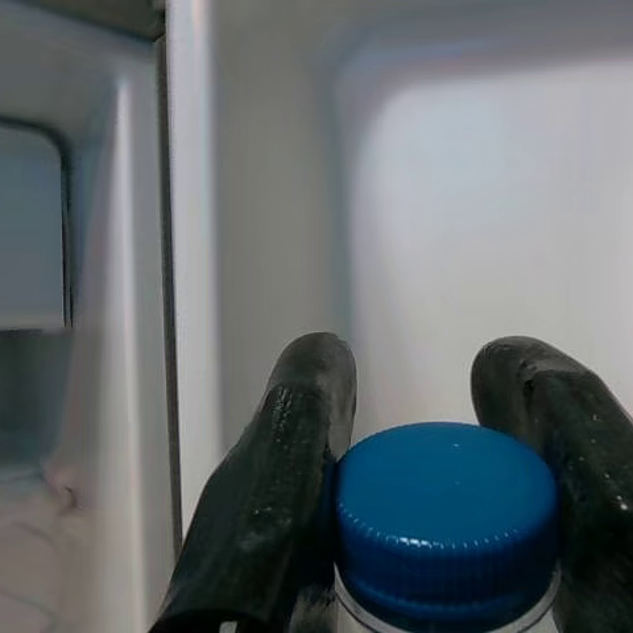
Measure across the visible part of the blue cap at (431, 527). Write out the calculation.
Physical size: about 2.5 cm
Endpoints: (338, 527), (557, 527)
Size in the image = 557 - 338 = 219 px
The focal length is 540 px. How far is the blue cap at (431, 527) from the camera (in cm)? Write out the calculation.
Depth = focal length * physical size / size in the image = 540 * 2.5 / 219 = 6.2 cm
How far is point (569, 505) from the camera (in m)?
0.063
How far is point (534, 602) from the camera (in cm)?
6.1
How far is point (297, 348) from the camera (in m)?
0.094
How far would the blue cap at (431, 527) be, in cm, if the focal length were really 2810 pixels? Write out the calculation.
Depth = focal length * physical size / size in the image = 2810 * 2.5 / 219 = 32.1 cm
